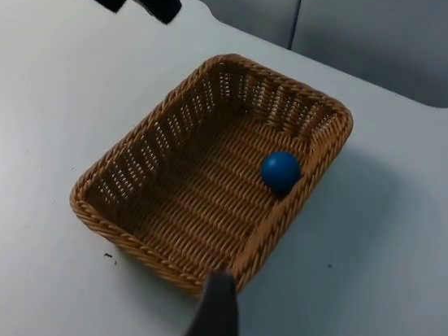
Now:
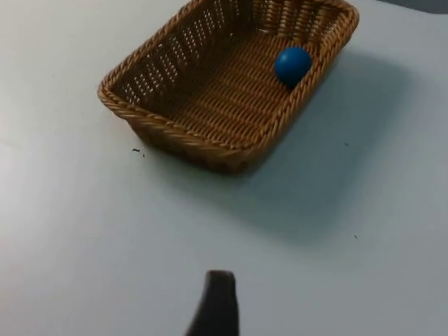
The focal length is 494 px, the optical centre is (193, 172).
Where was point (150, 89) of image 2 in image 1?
[129, 184]
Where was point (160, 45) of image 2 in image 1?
[142, 137]
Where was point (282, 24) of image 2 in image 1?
[273, 113]
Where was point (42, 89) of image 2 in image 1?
[13, 168]
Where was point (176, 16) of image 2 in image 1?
[162, 104]
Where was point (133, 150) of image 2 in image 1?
[105, 254]
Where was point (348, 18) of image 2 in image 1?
[341, 124]
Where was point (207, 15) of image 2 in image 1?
[195, 98]
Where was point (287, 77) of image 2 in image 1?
[274, 183]
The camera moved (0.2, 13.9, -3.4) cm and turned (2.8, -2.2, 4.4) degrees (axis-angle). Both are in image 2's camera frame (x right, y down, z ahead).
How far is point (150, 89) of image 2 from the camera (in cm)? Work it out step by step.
In image 1: (129, 184)
Lens distortion: small
Without the rotation = (129, 184) rotated by (-2.8, 2.2, -4.4) degrees = (150, 212)
Shift in y = 212 - 89 = 123 px
Pixels from centre = 212 - 172 = 40 px
Depth = (focal length · move down - pixels from centre · move ahead) / shift = (494 · 13.9 - 40 · (-3.4)) / 123 = (6866.6 - (-136)) / 123 = 7002.6 / 123 = 56.9 cm
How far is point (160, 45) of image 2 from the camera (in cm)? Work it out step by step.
In image 1: (142, 137)
Lens distortion: small
Without the rotation = (142, 137) rotated by (-2.8, 2.2, -4.4) degrees = (160, 165)
Shift in y = 165 - 45 = 120 px
Pixels from centre = 165 - 172 = -7 px
Depth = (focal length · move down - pixels from centre · move ahead) / shift = (494 · 13.9 - (-7) · (-3.4)) / 120 = (6866.6 - 23.8) / 120 = 6842.8 / 120 = 57.0 cm
